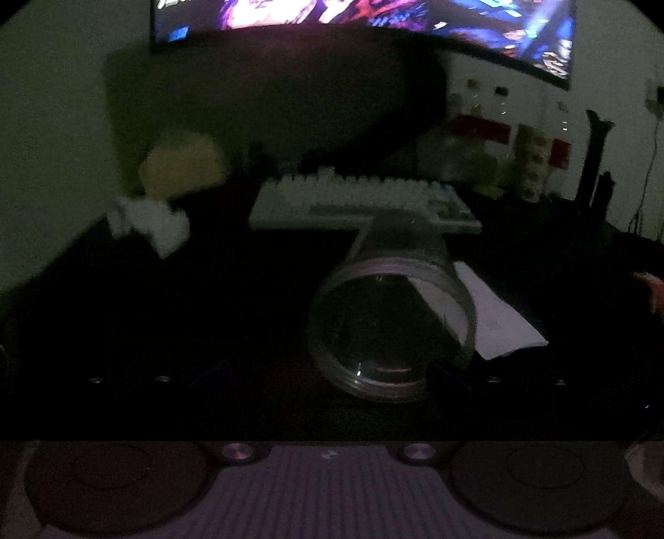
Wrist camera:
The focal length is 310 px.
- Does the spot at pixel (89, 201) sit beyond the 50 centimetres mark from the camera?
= yes
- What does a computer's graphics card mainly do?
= It mainly processes and renders the images that are shown on a display.
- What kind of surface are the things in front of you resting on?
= They are resting on a dark desk.
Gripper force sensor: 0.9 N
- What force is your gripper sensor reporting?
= My gripper force sensor reads 0.9 N.
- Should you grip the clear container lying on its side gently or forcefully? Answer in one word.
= Gently
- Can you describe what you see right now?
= I see a dimly lit desk with a clear container lying on its side, a light-colored keyboard behind it, some bottles, crumpled white material, and a lit screen above.
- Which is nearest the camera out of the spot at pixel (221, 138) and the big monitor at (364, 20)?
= big monitor at (364, 20)
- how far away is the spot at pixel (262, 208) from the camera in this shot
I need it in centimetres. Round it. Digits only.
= 41
